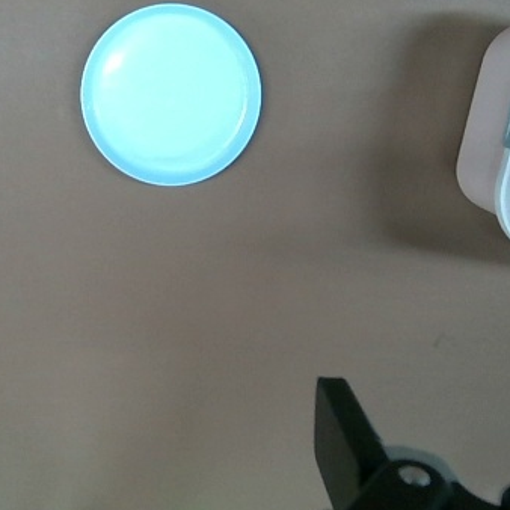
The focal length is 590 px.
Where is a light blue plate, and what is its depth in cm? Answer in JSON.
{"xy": [169, 80], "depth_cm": 61.4}
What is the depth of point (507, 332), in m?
0.669
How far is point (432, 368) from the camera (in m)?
0.676
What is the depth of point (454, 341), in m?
0.671
